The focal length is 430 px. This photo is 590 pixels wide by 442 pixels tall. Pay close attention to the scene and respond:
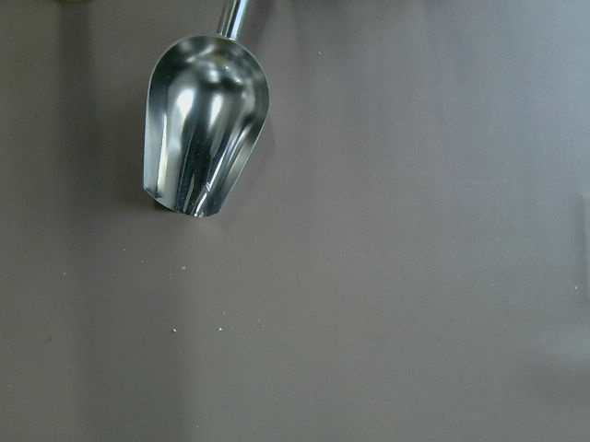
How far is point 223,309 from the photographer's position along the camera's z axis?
0.380 m

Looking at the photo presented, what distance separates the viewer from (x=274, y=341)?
38.2 cm

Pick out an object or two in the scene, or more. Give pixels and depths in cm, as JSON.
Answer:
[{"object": "metal scoop", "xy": [205, 124], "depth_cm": 35.7}]

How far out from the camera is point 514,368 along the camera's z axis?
1.301 ft

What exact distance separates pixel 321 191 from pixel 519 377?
0.254m

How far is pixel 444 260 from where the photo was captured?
15.51 inches

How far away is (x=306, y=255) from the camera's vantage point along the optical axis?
0.385m

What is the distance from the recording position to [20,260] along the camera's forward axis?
0.369 metres

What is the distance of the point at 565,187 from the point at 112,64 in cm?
43.2

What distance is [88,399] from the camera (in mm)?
371

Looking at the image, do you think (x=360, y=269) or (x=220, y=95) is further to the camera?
(x=360, y=269)

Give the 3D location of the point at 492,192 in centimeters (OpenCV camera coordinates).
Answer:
(18.4, -2.5, 39.8)

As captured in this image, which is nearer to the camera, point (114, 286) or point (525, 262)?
point (114, 286)

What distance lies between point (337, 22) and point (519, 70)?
0.178 metres

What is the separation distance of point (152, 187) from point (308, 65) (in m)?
0.176

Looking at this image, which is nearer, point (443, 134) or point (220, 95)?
point (220, 95)

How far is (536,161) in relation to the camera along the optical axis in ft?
1.317

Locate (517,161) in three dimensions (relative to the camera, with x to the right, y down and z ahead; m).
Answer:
(0.208, -0.055, 0.400)
